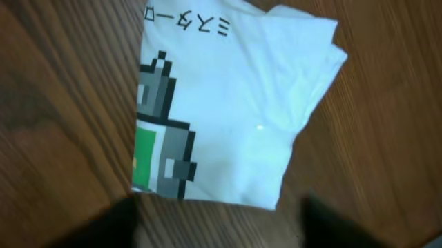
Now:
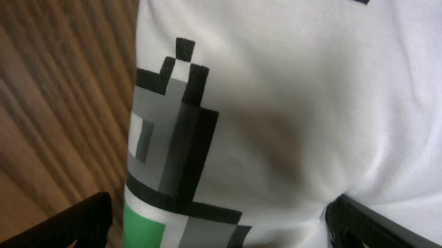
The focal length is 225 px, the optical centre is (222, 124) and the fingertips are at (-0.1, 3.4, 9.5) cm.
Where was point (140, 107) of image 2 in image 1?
[143, 80]
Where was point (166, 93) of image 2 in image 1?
[154, 73]
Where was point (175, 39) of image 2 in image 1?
[157, 51]
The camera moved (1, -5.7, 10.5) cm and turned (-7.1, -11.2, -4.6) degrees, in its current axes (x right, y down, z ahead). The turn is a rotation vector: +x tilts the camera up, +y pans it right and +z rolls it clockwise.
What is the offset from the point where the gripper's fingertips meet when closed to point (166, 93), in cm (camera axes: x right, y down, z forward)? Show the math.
Match in image 1: (154, 73)
Lens distortion: small
With the camera's turn undone = (154, 73) rotated by (7.1, 11.2, 4.6) degrees = (204, 42)
Parallax in y = 42 - 93 = -51 px
Pixels from centre = 42 - 124 = -82 px
Depth = (focal length × move down - pixels from centre × move ahead) / parallax = (225 × (-5.7) - (-82) × 10.5) / (-51) = (-1282.5 - (-861)) / (-51) = -421.5 / (-51) = 8.3 cm
Right of the camera = (x - centre x) × depth / focal length = (166 - 222) × 8.3 / 225 = -2.1 cm
Down from the camera = (y - centre y) × depth / focal length = (93 - 124) × 8.3 / 225 = -1.1 cm
From the fingertips = (right, down, depth) - fingertips = (-2.1, -1.1, 8.3) - (-0.1, 3.4, 9.5) = (-2.0, -4.5, -1.2) cm
Would closing now pinch that exact spot? no
